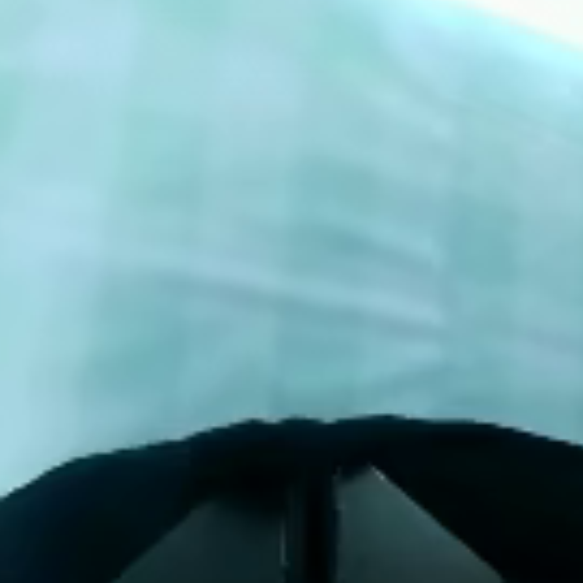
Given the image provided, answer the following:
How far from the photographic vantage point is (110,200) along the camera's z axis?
1.347ft

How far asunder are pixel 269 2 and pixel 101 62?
8.0cm

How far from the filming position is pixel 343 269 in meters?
0.441

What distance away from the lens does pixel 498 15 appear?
49.3 centimetres

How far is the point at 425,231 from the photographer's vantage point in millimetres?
459

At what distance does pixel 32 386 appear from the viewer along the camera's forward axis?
385 mm

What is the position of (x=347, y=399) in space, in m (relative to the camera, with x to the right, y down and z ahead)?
(0.023, 0.045, 0.429)

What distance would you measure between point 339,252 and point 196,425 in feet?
0.318

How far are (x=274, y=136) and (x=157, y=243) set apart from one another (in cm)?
7.1

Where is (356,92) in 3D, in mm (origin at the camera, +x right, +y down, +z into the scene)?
(29, -88, 461)

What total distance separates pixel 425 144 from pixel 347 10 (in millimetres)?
69

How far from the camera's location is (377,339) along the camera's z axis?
0.440 meters

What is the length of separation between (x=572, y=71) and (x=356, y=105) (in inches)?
4.78

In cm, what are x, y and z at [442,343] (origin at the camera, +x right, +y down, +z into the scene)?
(6.6, 2.3, 45.1)

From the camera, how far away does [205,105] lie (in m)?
0.433

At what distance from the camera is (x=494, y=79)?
489 millimetres

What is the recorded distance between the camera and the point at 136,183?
41.5 centimetres

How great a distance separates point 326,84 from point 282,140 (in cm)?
3.5
